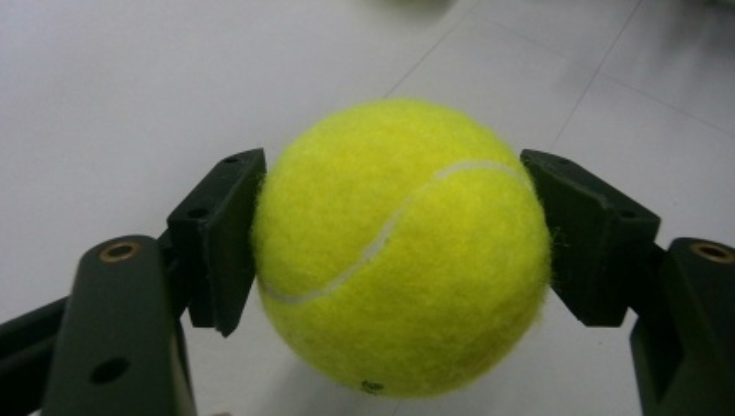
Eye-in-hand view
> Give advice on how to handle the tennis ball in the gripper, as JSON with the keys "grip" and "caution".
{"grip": "squeeze firmly from opposite sides near the middle", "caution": "lower it before releasing so it does not bounce or roll away"}
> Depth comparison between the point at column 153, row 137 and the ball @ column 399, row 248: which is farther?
The point at column 153, row 137
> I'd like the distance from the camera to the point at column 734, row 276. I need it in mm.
64 millimetres
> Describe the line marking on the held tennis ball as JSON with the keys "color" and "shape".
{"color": "white", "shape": "curved, S-like"}
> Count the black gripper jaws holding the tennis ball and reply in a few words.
Two gripper jaws
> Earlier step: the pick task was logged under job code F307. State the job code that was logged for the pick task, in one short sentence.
The job code is F307.
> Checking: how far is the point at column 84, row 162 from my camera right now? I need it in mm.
182 millimetres
